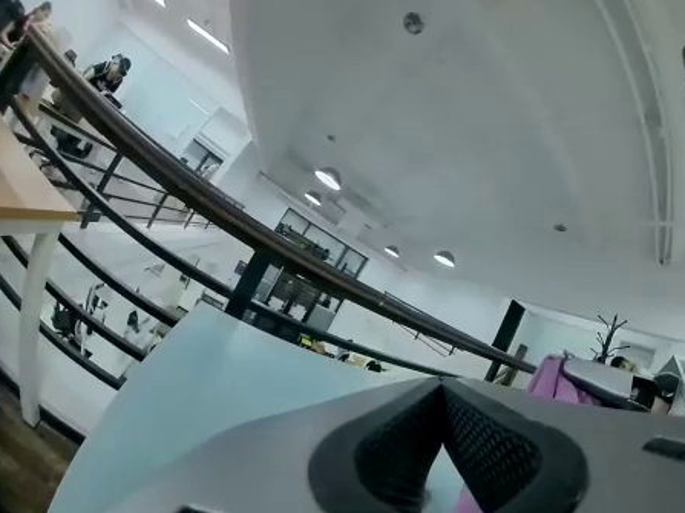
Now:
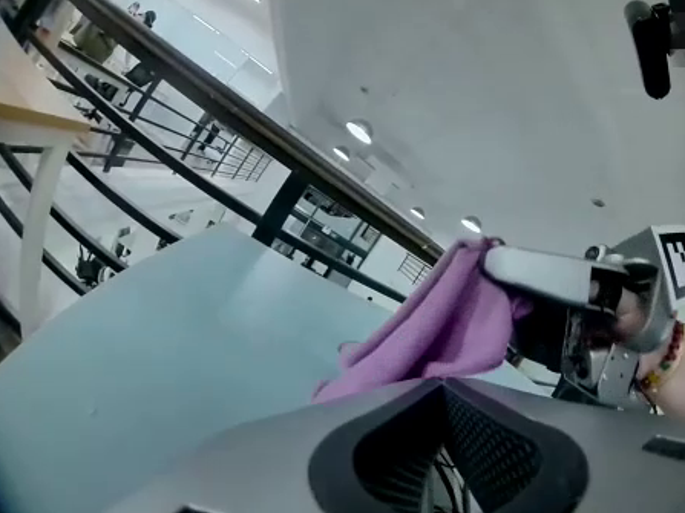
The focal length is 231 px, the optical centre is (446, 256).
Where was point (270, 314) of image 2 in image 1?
[248, 386]
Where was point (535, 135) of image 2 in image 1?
[494, 171]
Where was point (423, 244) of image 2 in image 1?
[380, 301]
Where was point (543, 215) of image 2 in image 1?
[511, 243]
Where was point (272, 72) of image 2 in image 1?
[241, 121]
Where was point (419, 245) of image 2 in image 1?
[376, 303]
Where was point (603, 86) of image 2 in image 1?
[551, 120]
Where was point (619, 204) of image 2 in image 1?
[581, 227]
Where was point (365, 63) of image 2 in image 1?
[330, 111]
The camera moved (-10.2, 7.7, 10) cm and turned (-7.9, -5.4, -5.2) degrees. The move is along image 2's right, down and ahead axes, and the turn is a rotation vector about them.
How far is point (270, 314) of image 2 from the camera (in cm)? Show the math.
In image 1: (248, 386)
Lens distortion: too large to triangulate
Depth: about 27.5 cm
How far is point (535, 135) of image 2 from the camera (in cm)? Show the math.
In image 1: (494, 171)
Lens distortion: too large to triangulate
Depth: about 300.2 cm
